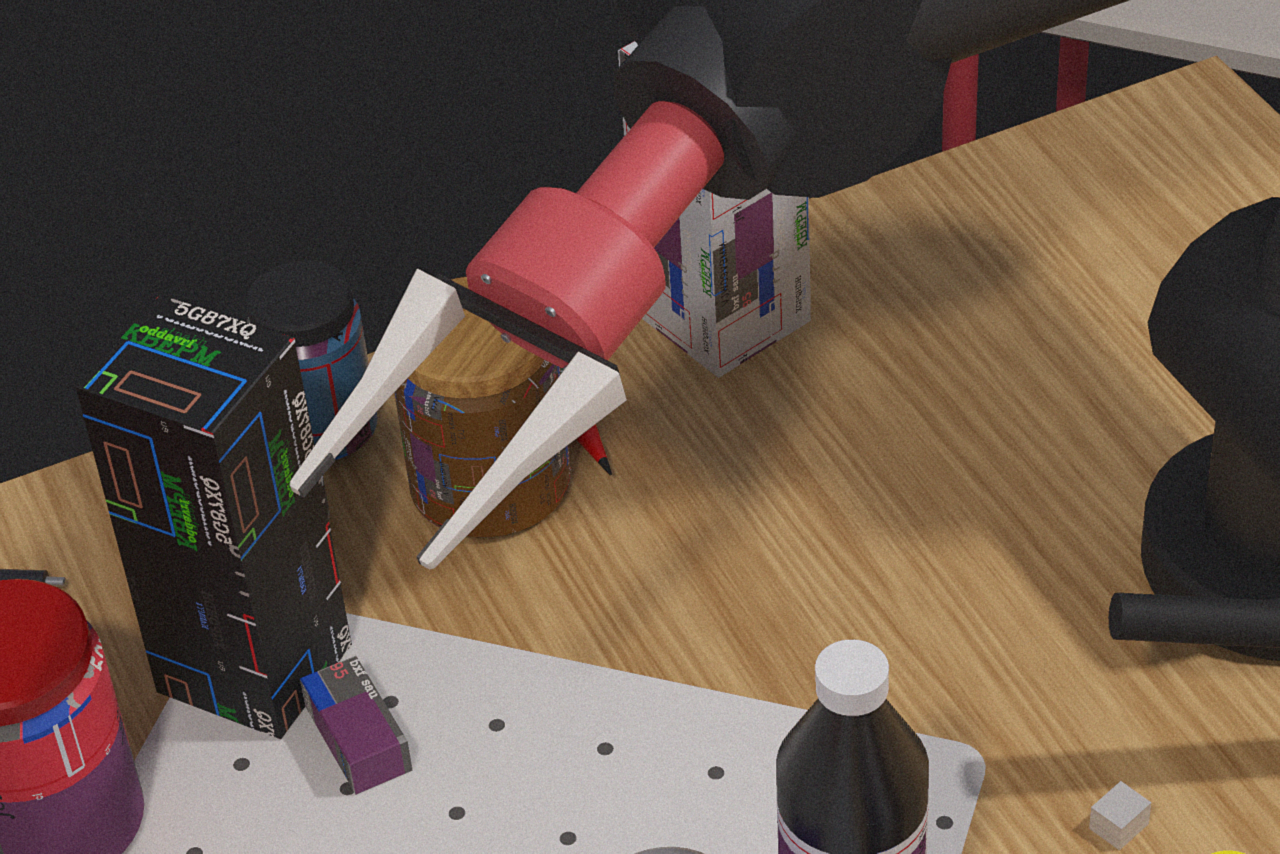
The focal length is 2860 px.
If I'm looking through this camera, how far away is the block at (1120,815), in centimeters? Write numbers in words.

one hundred thirty-five centimetres

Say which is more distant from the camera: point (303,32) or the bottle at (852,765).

point (303,32)

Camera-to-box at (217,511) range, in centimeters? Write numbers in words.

one hundred thirty-two centimetres

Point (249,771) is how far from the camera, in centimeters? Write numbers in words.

one hundred forty-two centimetres

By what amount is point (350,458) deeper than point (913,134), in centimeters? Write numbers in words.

thirty centimetres

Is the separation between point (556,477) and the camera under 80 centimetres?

no

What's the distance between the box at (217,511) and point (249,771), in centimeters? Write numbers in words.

sixteen centimetres

